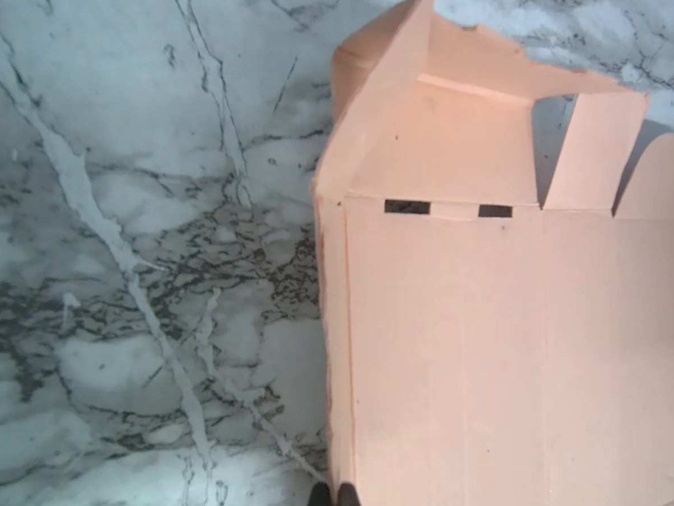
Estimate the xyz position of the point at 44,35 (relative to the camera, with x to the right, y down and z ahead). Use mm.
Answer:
(-85, -58, 113)

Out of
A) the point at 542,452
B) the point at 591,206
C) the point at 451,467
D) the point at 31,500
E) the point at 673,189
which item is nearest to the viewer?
the point at 31,500

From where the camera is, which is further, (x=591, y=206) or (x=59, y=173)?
(x=591, y=206)

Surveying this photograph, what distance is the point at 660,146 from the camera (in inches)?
8.13

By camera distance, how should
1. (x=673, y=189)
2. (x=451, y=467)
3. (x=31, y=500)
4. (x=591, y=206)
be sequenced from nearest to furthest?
(x=31, y=500) < (x=451, y=467) < (x=591, y=206) < (x=673, y=189)

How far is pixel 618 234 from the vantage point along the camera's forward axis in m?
0.190

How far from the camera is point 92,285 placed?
110mm

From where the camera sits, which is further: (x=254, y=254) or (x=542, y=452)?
(x=542, y=452)

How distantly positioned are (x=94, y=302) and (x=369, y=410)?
91mm

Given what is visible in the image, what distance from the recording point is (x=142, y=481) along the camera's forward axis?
0.355ft

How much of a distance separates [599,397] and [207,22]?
0.724 ft

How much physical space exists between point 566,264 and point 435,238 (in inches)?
2.92

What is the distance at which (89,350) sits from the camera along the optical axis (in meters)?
0.107

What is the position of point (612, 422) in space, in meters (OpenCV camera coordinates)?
(0.133, 0.077, 0.181)

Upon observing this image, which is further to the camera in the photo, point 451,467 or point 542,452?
point 542,452

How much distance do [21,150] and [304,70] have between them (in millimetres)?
92

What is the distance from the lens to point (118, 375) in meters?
0.109

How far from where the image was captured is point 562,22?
19.7 centimetres

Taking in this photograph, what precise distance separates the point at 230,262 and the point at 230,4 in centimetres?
8.3

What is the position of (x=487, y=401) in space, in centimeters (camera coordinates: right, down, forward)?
(6.0, 5.6, 14.9)

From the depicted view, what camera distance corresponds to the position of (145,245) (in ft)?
0.382

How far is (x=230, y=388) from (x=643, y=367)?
205 millimetres

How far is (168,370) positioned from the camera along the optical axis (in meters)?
0.115
